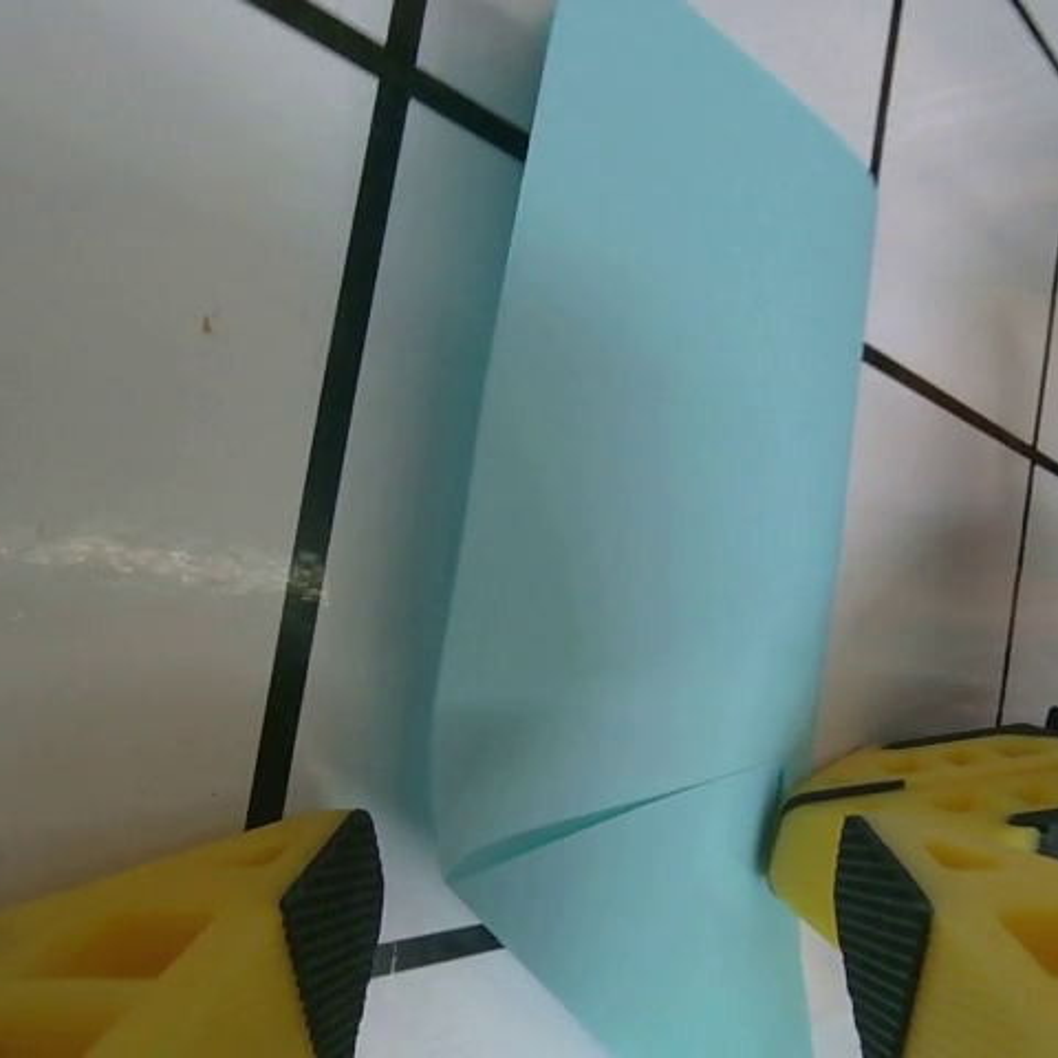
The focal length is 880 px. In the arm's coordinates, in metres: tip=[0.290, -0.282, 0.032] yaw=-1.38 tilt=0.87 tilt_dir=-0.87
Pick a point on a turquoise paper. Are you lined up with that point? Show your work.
Turquoise paper: pixel (644, 508)
Spot straight below the gripper: (477, 796)
Offset right in the image: about 0.030 m
Offset up in the image: about 0.035 m
Image right, in the arm's axes = (cos(yaw), sin(yaw)) = (cos(-1.38), sin(-1.38)) = (0.190, -0.982)
Image up, in the arm's axes = (-sin(yaw), cos(yaw)) = (0.982, 0.190)
Move = offset right * image right + offset up * image up = 0.030 * (0.190, -0.982) + 0.035 * (0.982, 0.190) = (0.040, -0.023) m
Target = tip + move = (0.290, -0.282) + (0.040, -0.023) = (0.330, -0.305) m
Length of the move = sqrt(0.040^2 + (-0.023)^2) = 0.046 m
Lined up (within 0.02 m)? 0.046 >= 0.02, so no
